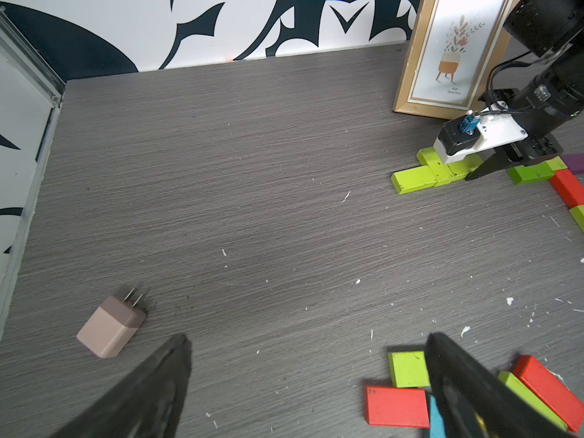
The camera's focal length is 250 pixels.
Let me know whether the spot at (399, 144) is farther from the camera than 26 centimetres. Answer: yes
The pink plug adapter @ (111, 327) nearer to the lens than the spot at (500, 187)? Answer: yes
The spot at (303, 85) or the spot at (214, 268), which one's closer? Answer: the spot at (214, 268)
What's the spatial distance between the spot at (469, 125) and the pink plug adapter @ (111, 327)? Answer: about 43.7 centimetres
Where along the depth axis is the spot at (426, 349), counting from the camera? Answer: about 9.6 centimetres
